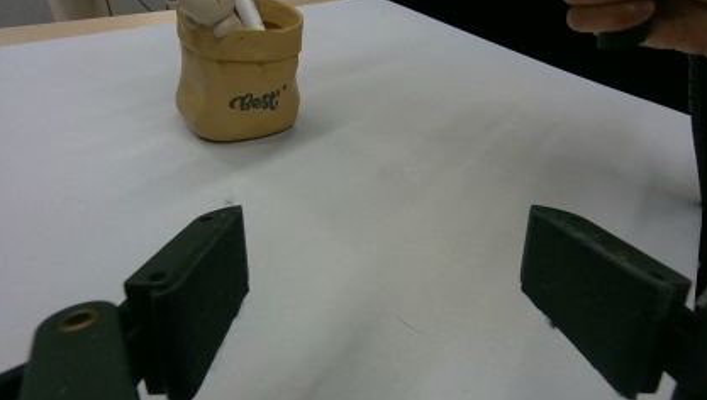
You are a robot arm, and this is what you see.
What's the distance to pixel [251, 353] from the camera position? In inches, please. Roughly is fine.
6 in

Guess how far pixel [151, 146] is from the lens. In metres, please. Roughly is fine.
0.24 m

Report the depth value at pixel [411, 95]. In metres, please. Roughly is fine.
0.36 m

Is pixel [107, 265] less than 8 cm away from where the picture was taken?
no

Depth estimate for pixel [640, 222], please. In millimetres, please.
268 mm

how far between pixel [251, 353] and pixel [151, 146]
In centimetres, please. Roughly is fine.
16 cm

